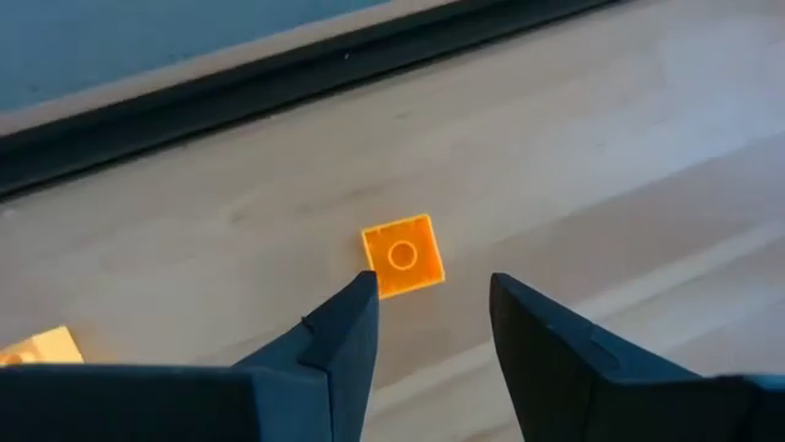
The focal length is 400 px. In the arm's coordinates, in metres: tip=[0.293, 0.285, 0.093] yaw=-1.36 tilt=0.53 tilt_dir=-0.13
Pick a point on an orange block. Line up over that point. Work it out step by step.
Orange block: pixel (404, 257)
Going straight down, the gripper lands at: (384, 289)
Error right in the picture ≈ 0.009 m
Error up in the picture ≈ 0.015 m
Picture right, in the arm's axes = (cos(yaw), sin(yaw)) = (cos(-1.36), sin(-1.36)) = (0.209, -0.978)
Picture up, in the arm's axes = (-sin(yaw), cos(yaw)) = (0.978, 0.209)
Move = error right × picture right + error up × picture up = 0.009 × (0.209, -0.978) + 0.015 × (0.978, 0.209) = (0.017, -0.006) m
New position = tip + move = (0.293, 0.285) + (0.017, -0.006) = (0.310, 0.279) m
Length of the move = √(0.017² + (-0.006)²) = 0.018 m
Lined up already (within 0.02 m)? 0.018 < 0.02, so yes
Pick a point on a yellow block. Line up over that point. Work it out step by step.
Yellow block: pixel (37, 350)
Going straight down, the gripper lands at: (384, 289)
Error right in the picture ≈ -0.143 m
Error up in the picture ≈ -0.025 m
Picture right, in the arm's axes = (cos(yaw), sin(yaw)) = (cos(-1.36), sin(-1.36)) = (0.209, -0.978)
Picture up, in the arm's axes = (-sin(yaw), cos(yaw)) = (0.978, 0.209)
Move = error right × picture right + error up × picture up = -0.143 × (0.209, -0.978) + (-0.025) × (0.978, 0.209) = (-0.054, 0.135) m
New position = tip + move = (0.293, 0.285) + (-0.054, 0.135) = (0.239, 0.420) m
Length of the move = √((-0.054)² + 0.135²) = 0.145 m
Lined up already (within 0.02 m)? 0.145 ≥ 0.02, so no
